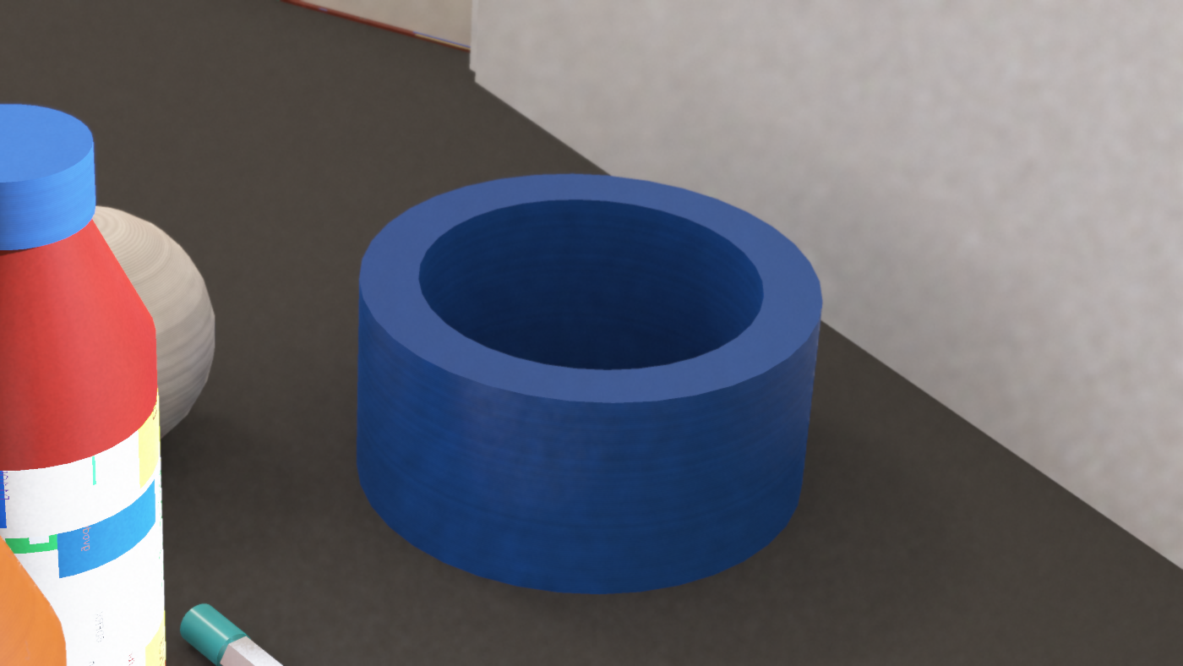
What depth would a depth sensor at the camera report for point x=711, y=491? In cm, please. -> 58.5
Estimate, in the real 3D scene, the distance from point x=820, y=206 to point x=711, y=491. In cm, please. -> 12.2
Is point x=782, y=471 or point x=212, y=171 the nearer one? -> point x=782, y=471
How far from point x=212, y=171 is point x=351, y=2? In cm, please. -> 11.0
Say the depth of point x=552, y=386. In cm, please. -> 56.9
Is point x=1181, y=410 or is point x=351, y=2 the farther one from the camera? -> point x=351, y=2
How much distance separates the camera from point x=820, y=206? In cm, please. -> 68.4
